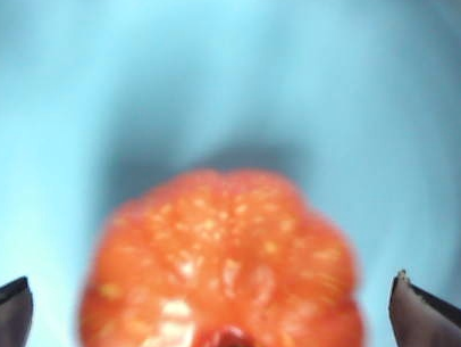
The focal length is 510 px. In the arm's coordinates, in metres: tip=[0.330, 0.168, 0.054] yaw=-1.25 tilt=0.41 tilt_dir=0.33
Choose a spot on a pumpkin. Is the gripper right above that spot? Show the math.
Pumpkin: pixel (221, 308)
Spot straight below the gripper: (213, 290)
Error right in the image ≈ 0.002 m
Error up in the image ≈ -0.003 m
Image right, in the arm's axes = (cos(yaw), sin(yaw)) = (cos(-1.25), sin(-1.25)) = (0.315, -0.949)
Image up, in the arm's axes = (-sin(yaw), cos(yaw)) = (0.949, 0.315)
Move = error right · image right + error up · image up = 0.002 · (0.315, -0.949) + (-0.003) · (0.949, 0.315) = (-0.002, -0.003) m
Goal = tip + move = (0.330, 0.168) + (-0.002, -0.003) = (0.328, 0.165) m
Length of the move = √((-0.002)² + (-0.003)²) = 0.004 m
Lined up (within 0.02 m)? 0.004 < 0.02, so yes
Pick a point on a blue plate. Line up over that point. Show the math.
Blue plate: pixel (182, 68)
Spot straight below the gripper: (213, 290)
Error right in the image ≈ -0.012 m
Error up in the image ≈ 0.071 m
Image right, in the arm's axes = (cos(yaw), sin(yaw)) = (cos(-1.25), sin(-1.25)) = (0.315, -0.949)
Image up, in the arm's axes = (-sin(yaw), cos(yaw)) = (0.949, 0.315)
Move = error right · image right + error up · image up = -0.012 · (0.315, -0.949) + 0.071 · (0.949, 0.315) = (0.064, 0.034) m
Goal = tip + move = (0.330, 0.168) + (0.064, 0.034) = (0.394, 0.202) m
Length of the move = √(0.064² + 0.034²) = 0.072 m
Lined up before moving (within 0.02 m)? 0.072 ≥ 0.02, so no
